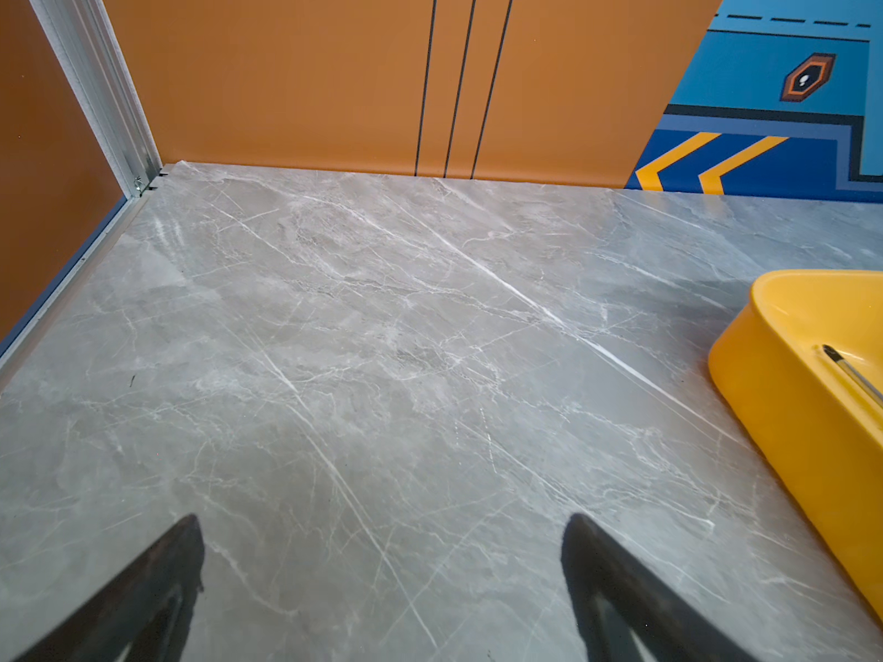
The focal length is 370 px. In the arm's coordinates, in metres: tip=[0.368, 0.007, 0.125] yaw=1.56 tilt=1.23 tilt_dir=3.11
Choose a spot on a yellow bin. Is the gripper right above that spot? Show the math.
Yellow bin: at (801, 405)
Spot straight below the gripper: (372, 615)
Offset right in the image ≈ 0.234 m
Offset up in the image ≈ 0.082 m
Image right, in the arm's axes = (cos(yaw), sin(yaw)) = (cos(1.56), sin(1.56)) = (0.011, 1.000)
Image up, in the arm's axes = (-sin(yaw), cos(yaw)) = (-1.000, 0.011)
Move = offset right × image right + offset up × image up = 0.234 × (0.011, 1.000) + 0.082 × (-1.000, 0.011) = (-0.079, 0.235) m
New position = tip + move = (0.368, 0.007) + (-0.079, 0.235) = (0.289, 0.242) m
Distance to move = √((-0.079)² + 0.235²) = 0.248 m
Lined up (within 0.02 m)? 0.248 ≥ 0.02, so no
